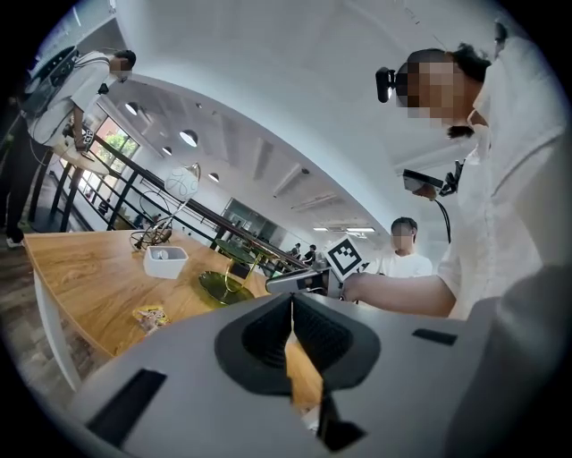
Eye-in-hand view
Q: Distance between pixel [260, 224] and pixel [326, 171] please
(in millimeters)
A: 5170 millimeters.
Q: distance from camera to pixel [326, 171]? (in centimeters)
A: 166.6 centimeters.
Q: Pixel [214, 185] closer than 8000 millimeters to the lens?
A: Yes.
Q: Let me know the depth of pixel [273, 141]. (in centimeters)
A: 156.8 centimeters.
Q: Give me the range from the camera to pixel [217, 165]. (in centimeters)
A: 515.9 centimeters.
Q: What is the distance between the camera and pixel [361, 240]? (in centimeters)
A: 490.1 centimeters.
